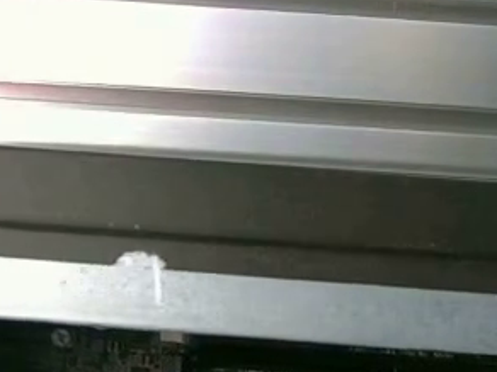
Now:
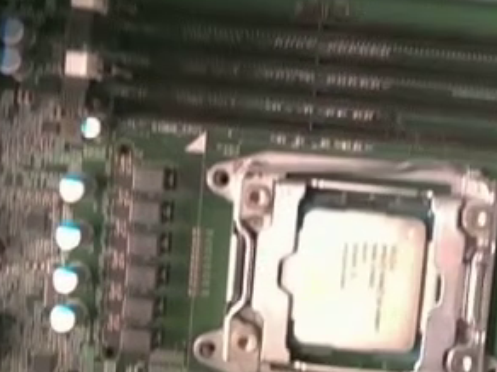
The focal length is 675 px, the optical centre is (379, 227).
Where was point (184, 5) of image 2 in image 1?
hidden
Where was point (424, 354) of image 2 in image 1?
out of view
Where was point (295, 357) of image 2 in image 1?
out of view
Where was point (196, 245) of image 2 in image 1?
out of view
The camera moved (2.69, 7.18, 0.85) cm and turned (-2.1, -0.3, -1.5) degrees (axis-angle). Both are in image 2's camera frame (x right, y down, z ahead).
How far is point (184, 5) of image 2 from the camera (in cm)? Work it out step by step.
Same point in image 1: hidden, so can't triangulate
Depth ~ 21.8 cm
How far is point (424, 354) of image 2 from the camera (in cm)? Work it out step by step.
Same point in image 1: out of view, so can't triangulate
Depth ~ 21.8 cm
